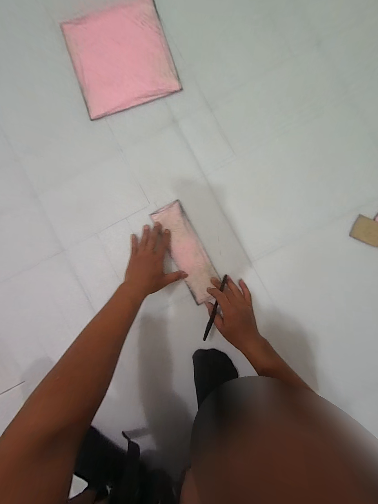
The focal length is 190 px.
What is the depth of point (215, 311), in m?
0.423
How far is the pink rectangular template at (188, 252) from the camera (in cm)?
46.8
